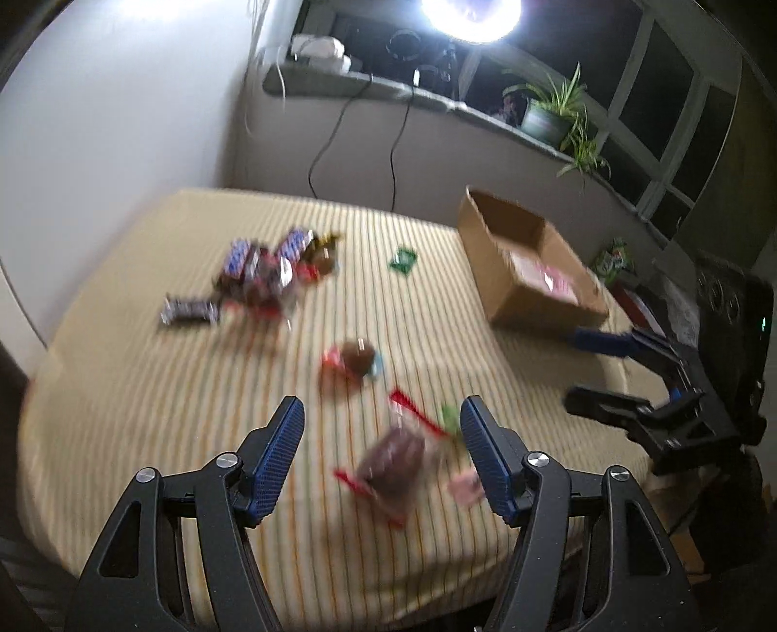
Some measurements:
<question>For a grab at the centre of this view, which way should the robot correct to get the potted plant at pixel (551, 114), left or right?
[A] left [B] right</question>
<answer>[B]</answer>
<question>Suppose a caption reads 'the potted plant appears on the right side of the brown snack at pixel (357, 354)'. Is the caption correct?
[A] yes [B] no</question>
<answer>[A]</answer>
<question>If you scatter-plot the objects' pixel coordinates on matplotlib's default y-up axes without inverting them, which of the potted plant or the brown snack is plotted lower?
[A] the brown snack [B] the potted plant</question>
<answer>[B]</answer>
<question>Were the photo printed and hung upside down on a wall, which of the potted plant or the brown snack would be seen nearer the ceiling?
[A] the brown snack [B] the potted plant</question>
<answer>[A]</answer>
